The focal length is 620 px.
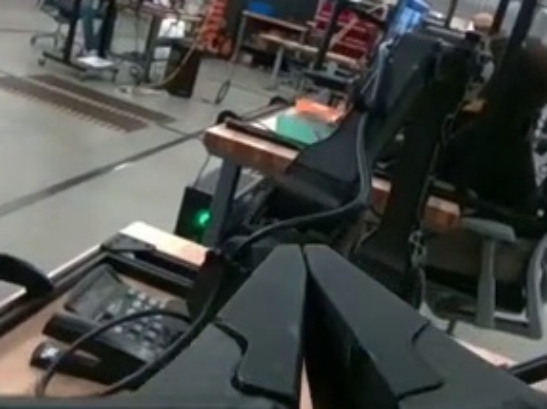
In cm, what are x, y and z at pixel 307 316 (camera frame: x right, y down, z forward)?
(0.5, 1.6, 8.8)

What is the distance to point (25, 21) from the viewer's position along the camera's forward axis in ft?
19.22

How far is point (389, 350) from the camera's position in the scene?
0.230 ft

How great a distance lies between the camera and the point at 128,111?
17.273 feet

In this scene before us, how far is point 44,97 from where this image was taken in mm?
5011

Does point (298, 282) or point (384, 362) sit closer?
point (384, 362)

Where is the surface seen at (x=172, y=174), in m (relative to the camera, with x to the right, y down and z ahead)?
(-0.685, -0.210, 4.161)

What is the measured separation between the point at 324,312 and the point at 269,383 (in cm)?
2.5

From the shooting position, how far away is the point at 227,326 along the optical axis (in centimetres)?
7.5

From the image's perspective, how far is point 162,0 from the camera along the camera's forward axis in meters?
5.63

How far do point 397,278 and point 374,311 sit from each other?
27.20 inches

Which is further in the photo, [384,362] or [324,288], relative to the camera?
[324,288]

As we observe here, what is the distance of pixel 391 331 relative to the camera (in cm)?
7.5

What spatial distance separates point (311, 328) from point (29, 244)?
287.3 cm

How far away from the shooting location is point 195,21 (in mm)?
5564

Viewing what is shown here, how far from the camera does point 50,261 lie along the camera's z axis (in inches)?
104.46

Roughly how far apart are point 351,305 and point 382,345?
11 millimetres

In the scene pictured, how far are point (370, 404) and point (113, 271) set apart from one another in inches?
28.89

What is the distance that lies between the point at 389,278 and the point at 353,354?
696 mm

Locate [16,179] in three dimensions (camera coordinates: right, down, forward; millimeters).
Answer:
(-1417, -138, 3349)
